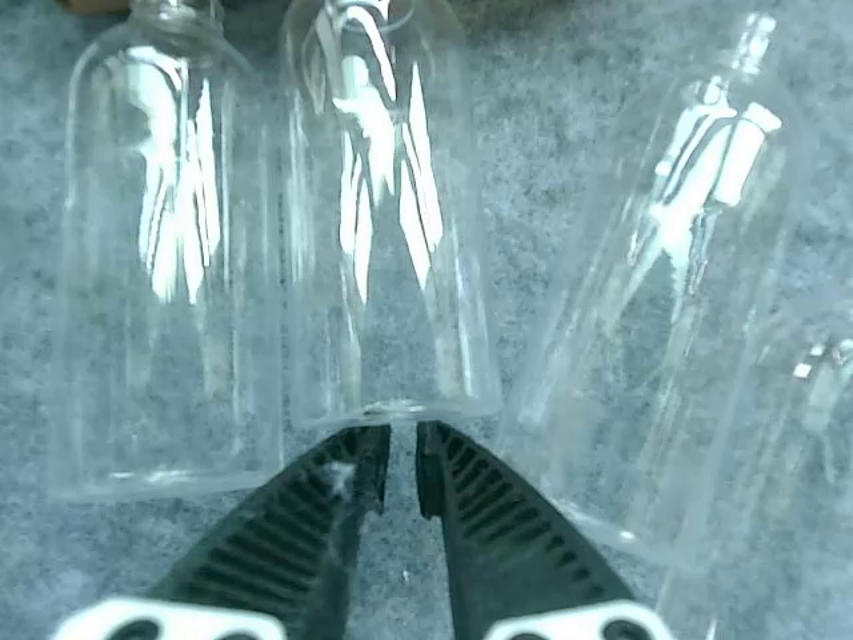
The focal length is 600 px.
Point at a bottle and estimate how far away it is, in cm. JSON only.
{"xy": [167, 403], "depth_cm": 14.0}
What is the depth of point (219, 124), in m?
0.15
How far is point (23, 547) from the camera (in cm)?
13.5
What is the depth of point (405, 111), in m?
0.15
